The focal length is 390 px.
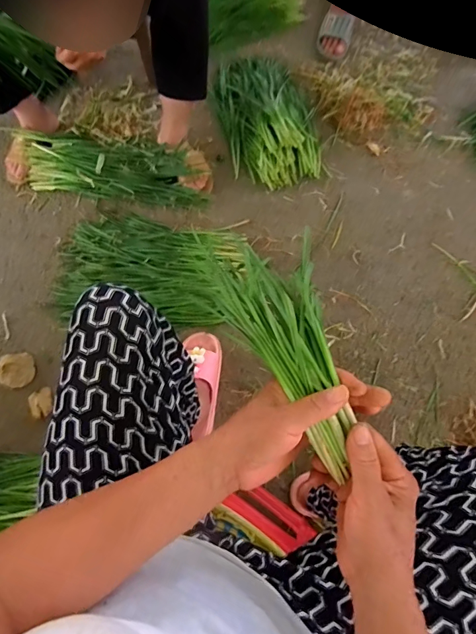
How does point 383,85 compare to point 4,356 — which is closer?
point 4,356

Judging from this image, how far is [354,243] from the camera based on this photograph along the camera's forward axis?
961 millimetres

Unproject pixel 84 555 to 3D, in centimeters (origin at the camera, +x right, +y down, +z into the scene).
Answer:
(-10.7, 16.6, 26.9)

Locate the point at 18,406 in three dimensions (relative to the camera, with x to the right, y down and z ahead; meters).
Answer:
(-0.470, 0.192, 0.827)

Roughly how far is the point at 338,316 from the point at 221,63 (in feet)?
2.930

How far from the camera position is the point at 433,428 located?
2.596 ft

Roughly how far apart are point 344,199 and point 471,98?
557 mm

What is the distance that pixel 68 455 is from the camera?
15.46 inches

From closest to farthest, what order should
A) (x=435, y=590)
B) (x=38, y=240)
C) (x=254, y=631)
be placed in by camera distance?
(x=254, y=631) → (x=435, y=590) → (x=38, y=240)

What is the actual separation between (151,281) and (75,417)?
53.4 cm

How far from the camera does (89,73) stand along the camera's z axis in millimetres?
1206

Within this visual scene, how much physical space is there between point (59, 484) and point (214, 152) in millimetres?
940

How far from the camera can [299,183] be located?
102.5cm

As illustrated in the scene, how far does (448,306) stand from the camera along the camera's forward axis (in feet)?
2.929

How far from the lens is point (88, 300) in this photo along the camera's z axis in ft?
1.473

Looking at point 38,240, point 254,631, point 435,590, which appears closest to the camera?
point 254,631

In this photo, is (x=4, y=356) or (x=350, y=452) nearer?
(x=350, y=452)

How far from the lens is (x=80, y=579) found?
272mm

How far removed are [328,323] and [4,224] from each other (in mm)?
869

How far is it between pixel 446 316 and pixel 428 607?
67.7 centimetres

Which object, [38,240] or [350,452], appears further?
[38,240]

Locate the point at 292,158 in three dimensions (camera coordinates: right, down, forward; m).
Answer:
(0.142, -0.412, 1.003)

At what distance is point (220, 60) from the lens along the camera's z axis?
3.943 ft
